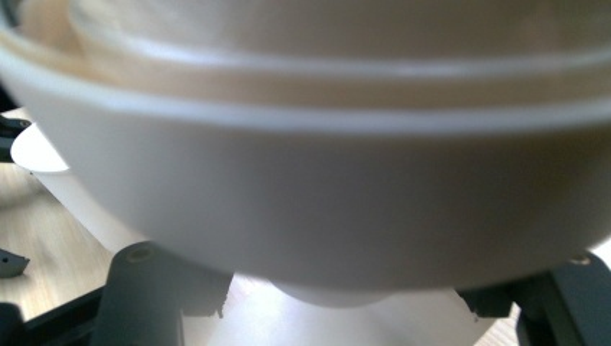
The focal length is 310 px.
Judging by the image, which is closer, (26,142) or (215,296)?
(215,296)

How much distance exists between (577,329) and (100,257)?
0.266 metres

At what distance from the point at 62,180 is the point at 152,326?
181 millimetres

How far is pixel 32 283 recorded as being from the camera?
0.211m

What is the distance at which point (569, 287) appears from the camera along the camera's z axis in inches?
2.15

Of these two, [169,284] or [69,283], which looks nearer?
[169,284]

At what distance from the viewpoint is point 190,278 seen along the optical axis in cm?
7.0

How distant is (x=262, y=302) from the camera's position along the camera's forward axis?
0.192m

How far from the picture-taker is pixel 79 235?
24.2 centimetres

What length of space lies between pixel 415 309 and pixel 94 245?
0.233m

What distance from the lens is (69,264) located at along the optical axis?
0.223 meters

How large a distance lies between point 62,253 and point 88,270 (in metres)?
0.030

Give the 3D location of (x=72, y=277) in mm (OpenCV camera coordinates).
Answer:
(-161, 73, 215)

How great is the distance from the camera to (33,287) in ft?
0.684

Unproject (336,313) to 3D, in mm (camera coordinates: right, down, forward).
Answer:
(19, 84, 187)

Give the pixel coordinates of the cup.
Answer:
(335, 201)

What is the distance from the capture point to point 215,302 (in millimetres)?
74

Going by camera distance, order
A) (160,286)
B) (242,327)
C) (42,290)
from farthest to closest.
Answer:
(42,290) → (242,327) → (160,286)
